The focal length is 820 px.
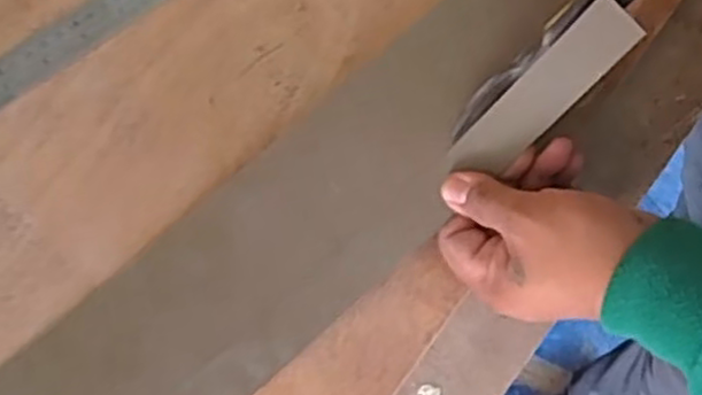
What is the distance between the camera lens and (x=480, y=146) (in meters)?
0.43

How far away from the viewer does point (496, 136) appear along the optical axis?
43.0 centimetres

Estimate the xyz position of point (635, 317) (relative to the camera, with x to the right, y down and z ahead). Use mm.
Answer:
(132, 56, 370)

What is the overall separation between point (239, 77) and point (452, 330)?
19.1 centimetres

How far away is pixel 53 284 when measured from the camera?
0.47 meters

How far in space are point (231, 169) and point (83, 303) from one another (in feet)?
0.34

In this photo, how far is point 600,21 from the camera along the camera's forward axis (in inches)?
15.38

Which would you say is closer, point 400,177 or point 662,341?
point 662,341

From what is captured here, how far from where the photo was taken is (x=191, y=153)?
18.98 inches

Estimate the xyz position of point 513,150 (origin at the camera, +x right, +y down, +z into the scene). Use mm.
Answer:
(86, -25, 429)

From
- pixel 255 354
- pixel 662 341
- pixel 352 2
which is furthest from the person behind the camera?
pixel 352 2

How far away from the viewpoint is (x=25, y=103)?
496mm

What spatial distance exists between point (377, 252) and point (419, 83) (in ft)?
0.32

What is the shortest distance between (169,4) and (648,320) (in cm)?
32.7

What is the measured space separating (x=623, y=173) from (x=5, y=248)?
34.7cm

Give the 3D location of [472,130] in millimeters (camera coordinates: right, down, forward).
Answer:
(65, -36, 435)

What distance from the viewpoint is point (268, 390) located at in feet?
1.47

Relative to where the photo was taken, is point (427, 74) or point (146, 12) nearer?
point (427, 74)

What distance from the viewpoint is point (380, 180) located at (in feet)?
1.50

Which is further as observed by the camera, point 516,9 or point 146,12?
point 146,12

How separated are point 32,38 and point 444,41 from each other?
9.49 inches

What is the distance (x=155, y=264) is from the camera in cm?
46.7

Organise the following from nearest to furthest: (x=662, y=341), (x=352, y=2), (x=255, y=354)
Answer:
1. (x=662, y=341)
2. (x=255, y=354)
3. (x=352, y=2)
